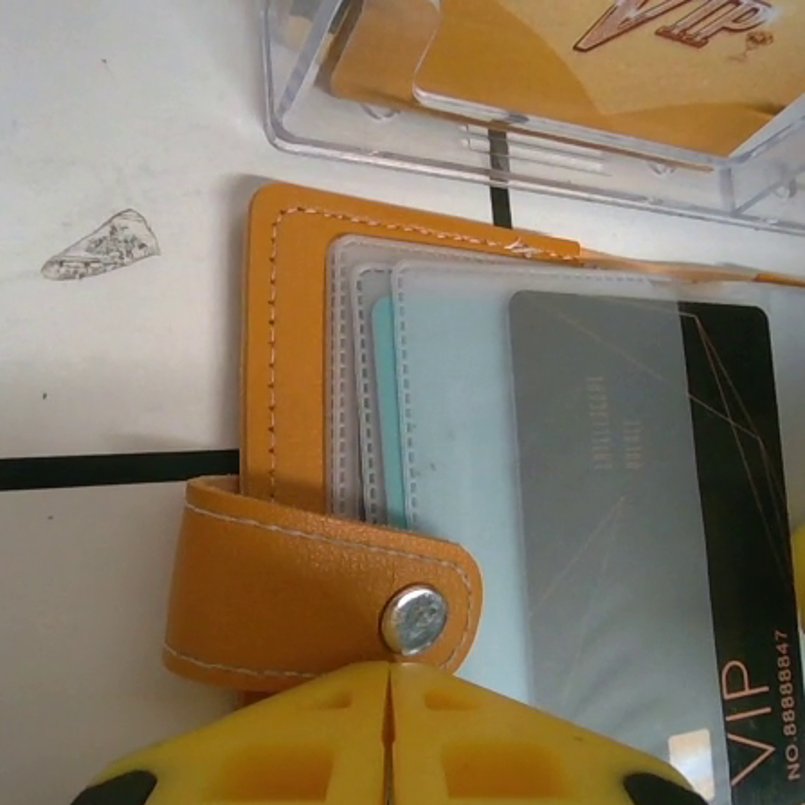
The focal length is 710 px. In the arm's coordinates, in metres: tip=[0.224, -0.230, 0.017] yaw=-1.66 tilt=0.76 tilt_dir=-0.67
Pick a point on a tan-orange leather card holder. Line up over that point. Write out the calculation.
Tan-orange leather card holder: pixel (281, 586)
Spot straight below the gripper: (359, 683)
Offset right in the picture ~ -0.018 m
Offset up in the picture ~ 0.014 m
Picture right, in the arm's axes = (cos(yaw), sin(yaw)) = (cos(-1.66), sin(-1.66)) = (-0.089, -0.996)
Picture up, in the arm's axes = (-sin(yaw), cos(yaw)) = (0.996, -0.089)
Move = offset right * picture right + offset up * picture up = -0.018 * (-0.089, -0.996) + 0.014 * (0.996, -0.089) = (0.016, 0.017) m
New position = tip + move = (0.224, -0.230) + (0.016, 0.017) = (0.240, -0.213) m
Distance to move = sqrt(0.016**2 + 0.017**2) = 0.023 m
Lined up before the move (within 0.02 m)? 0.023 >= 0.02, so no
